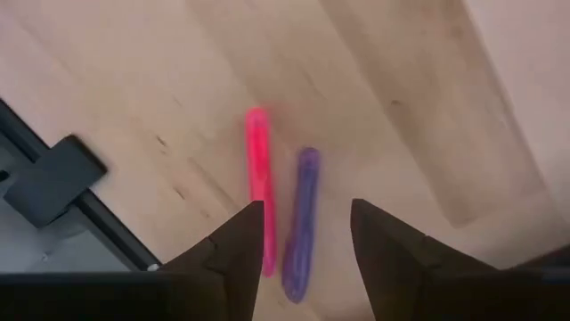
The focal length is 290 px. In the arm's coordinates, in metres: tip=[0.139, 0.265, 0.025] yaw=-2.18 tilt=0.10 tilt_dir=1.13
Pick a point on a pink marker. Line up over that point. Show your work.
Pink marker: pixel (259, 182)
Spot straight below the gripper: (311, 174)
Gap right in the image ≈ -0.026 m
Gap up in the image ≈ -0.003 m
Image right, in the arm's axes = (cos(yaw), sin(yaw)) = (cos(-2.18), sin(-2.18)) = (-0.572, -0.820)
Image up, in the arm's axes = (-sin(yaw), cos(yaw)) = (0.820, -0.572)
Move = gap right · image right + gap up · image up = -0.026 · (-0.572, -0.820) + (-0.003) · (0.820, -0.572) = (0.012, 0.023) m
New position = tip + move = (0.139, 0.265) + (0.012, 0.023) = (0.151, 0.288) m
Length of the move = √(0.012² + 0.023²) = 0.026 m
Lined up before moving (within 0.02 m)? 0.026 ≥ 0.02, so no
